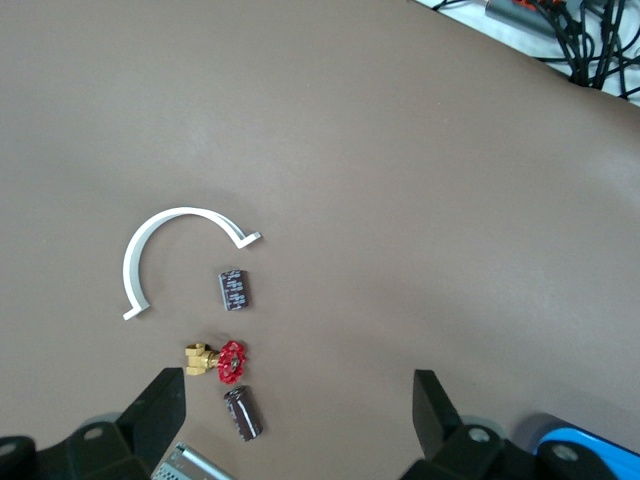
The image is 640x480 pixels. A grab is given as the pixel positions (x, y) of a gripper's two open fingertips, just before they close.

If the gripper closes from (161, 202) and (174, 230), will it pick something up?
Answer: Yes

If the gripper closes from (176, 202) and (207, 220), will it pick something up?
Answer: No

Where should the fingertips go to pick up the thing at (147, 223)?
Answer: [[154, 210], [167, 230]]

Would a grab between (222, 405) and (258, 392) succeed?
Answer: Yes

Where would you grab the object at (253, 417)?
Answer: [[218, 404], [273, 417]]

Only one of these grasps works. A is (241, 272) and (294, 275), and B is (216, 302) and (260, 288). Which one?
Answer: B

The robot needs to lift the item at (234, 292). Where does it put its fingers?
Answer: [[218, 291], [255, 285]]

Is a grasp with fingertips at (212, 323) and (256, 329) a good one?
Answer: No

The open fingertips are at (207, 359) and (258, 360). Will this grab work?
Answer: Yes

